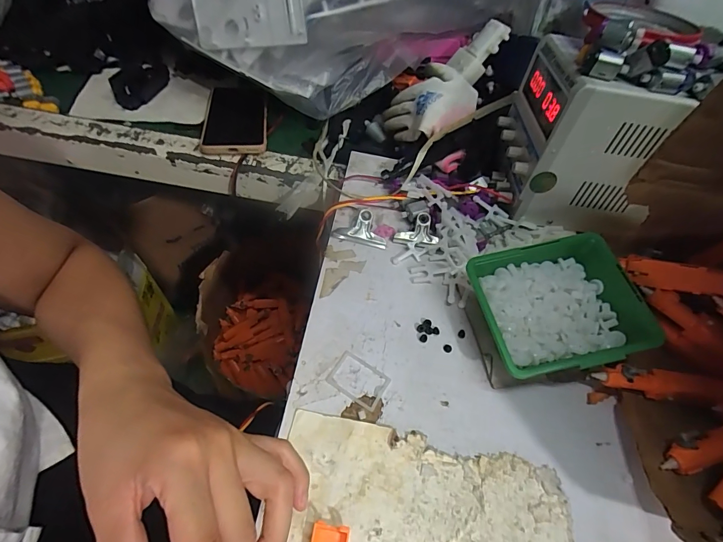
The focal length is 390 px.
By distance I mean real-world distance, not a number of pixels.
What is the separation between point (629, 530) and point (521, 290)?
187 mm

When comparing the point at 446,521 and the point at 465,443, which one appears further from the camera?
the point at 465,443

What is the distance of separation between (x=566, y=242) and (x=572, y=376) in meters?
0.117

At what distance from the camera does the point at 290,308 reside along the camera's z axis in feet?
2.842

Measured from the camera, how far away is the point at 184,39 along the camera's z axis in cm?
47.7

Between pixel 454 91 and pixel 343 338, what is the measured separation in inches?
12.22

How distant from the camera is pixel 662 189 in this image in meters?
0.325

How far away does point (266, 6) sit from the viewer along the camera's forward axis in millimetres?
427

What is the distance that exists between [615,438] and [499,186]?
25.8 cm

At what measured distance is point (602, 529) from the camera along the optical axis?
0.902ft

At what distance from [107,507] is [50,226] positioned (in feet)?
0.807

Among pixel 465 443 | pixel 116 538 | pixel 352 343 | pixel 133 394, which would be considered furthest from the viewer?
pixel 352 343

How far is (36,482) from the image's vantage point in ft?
0.925

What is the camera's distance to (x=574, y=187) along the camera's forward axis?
374 mm

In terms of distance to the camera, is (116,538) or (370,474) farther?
(370,474)

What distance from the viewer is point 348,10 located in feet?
1.419

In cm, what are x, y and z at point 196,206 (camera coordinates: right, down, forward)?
(-38.2, -14.9, 90.0)

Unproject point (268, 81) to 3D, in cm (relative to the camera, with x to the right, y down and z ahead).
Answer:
(-10.8, -21.9, 44.9)

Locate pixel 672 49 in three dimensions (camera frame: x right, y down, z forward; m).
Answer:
(0.238, -0.169, 0.296)

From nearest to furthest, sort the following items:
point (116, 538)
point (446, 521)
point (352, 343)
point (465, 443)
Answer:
point (116, 538)
point (446, 521)
point (465, 443)
point (352, 343)

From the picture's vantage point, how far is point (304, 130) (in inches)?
21.46

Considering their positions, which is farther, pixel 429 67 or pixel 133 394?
pixel 429 67

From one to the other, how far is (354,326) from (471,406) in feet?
0.384
